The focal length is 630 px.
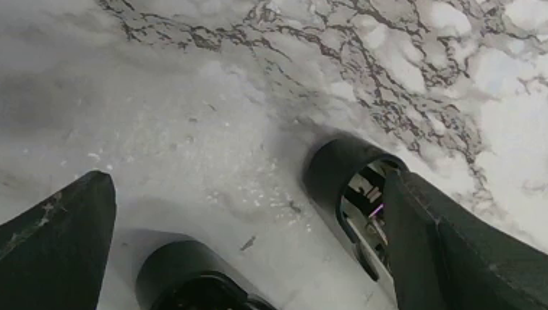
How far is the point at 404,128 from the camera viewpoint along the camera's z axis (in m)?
0.22

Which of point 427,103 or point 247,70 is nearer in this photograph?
point 247,70

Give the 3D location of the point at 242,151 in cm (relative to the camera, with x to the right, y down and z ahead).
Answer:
(-1.0, -0.1, 19.5)

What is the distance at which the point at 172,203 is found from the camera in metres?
0.19

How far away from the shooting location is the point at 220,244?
206 mm

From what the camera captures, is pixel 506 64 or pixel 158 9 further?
pixel 506 64

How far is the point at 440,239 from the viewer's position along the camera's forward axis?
0.10 metres

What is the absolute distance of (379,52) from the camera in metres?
0.20

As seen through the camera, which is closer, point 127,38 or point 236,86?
point 127,38

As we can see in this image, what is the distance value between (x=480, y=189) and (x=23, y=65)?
7.07 inches

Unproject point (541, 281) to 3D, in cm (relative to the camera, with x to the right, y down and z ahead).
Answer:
(3.5, 1.6, 8.2)

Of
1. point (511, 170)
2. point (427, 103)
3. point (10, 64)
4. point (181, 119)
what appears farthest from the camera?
point (511, 170)

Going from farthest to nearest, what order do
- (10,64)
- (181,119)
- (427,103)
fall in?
(427,103)
(181,119)
(10,64)

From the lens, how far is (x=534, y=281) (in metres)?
0.08

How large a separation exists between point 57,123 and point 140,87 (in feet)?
0.08

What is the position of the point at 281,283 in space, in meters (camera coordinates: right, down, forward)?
(0.003, 0.045, 0.226)

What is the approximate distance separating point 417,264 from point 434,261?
1.3 centimetres

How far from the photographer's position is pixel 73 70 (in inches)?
6.35

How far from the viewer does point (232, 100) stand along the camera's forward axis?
0.19 meters

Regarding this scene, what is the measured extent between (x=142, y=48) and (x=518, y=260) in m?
0.11

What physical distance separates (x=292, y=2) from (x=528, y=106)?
0.12m

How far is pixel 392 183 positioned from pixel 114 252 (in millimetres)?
93

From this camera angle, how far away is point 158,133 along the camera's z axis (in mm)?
180
